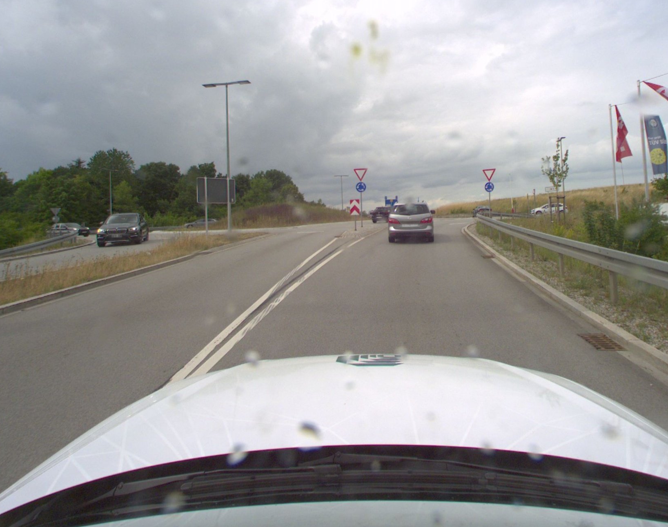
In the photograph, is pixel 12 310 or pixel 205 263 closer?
pixel 12 310

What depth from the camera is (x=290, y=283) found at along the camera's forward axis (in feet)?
26.6

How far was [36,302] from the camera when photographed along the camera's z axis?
6790mm

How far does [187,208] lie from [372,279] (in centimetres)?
6605

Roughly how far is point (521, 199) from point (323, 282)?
6841 cm

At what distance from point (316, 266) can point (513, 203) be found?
61537 millimetres

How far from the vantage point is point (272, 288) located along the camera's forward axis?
7.64m

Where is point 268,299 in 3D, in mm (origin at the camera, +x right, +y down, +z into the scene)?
(-1066, 563, 6892)

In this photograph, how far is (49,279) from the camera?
26.5ft

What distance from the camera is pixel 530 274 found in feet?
25.7

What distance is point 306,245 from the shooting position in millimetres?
15625

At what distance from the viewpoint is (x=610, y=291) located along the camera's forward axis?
18.4ft

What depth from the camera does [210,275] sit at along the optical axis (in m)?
9.43

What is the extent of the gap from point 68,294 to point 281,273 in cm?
391

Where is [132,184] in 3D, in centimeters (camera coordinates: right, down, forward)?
(-3807, -1516, 7723)

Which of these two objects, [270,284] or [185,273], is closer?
[270,284]

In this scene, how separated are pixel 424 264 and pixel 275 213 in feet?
108

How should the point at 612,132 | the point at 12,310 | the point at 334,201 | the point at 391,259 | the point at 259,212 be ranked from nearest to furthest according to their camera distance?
the point at 12,310, the point at 391,259, the point at 334,201, the point at 612,132, the point at 259,212

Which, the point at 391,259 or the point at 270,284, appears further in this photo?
the point at 391,259

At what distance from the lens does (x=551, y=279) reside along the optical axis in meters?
7.36

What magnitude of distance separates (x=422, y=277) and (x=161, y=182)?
7932cm

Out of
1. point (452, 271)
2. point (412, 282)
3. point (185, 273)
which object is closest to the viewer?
point (412, 282)

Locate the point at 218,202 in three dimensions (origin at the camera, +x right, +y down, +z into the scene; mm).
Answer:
(-5130, -2768, 18004)
